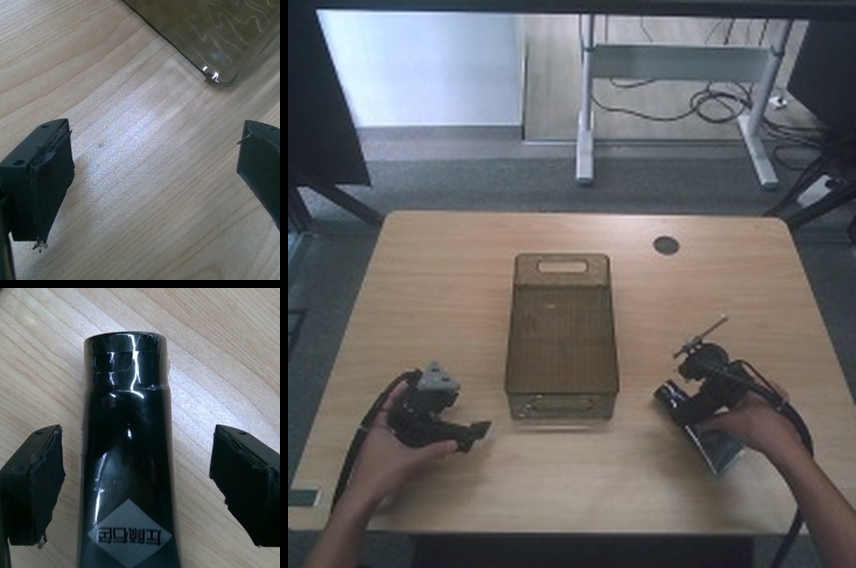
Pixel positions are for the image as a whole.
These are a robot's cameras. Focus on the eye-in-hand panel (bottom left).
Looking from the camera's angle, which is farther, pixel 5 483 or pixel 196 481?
pixel 196 481

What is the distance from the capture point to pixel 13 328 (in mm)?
132

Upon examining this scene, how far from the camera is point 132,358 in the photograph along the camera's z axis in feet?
0.34

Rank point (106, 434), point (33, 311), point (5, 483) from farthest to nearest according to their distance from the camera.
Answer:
point (33, 311) > point (106, 434) > point (5, 483)

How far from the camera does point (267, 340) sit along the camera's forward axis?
14.7cm

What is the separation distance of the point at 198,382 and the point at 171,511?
7.2cm

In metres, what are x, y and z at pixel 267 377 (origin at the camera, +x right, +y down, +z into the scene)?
(0.070, -0.028, 0.147)

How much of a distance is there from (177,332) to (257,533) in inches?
4.19

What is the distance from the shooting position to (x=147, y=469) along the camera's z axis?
104 millimetres

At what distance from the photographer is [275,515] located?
2.89 inches

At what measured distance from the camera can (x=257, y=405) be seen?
0.15 meters

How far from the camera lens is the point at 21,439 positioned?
133 mm

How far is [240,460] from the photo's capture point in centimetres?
8.3

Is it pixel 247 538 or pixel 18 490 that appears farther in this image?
pixel 247 538

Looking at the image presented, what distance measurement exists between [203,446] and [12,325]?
0.12m

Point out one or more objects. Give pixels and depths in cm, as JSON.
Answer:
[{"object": "black tube", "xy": [128, 446], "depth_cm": 10.3}, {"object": "worktop", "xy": [277, 358], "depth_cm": 14.8}]

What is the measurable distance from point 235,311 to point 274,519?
0.379ft

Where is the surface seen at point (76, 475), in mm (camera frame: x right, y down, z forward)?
(-35, 26, 137)
